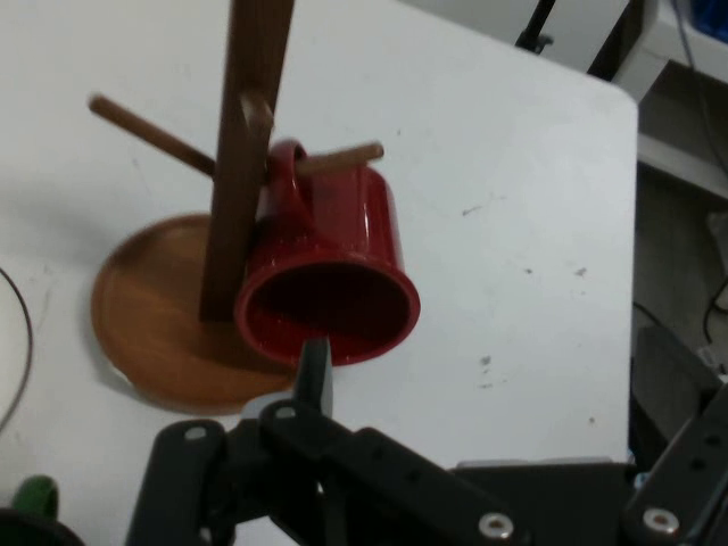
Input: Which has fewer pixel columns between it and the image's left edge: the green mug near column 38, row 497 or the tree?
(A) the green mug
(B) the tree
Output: A
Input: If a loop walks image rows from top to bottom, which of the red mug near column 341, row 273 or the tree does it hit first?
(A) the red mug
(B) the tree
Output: B
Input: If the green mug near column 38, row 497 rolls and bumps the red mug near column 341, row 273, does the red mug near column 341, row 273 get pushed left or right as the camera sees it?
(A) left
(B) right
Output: B
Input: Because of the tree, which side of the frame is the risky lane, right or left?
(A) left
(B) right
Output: A
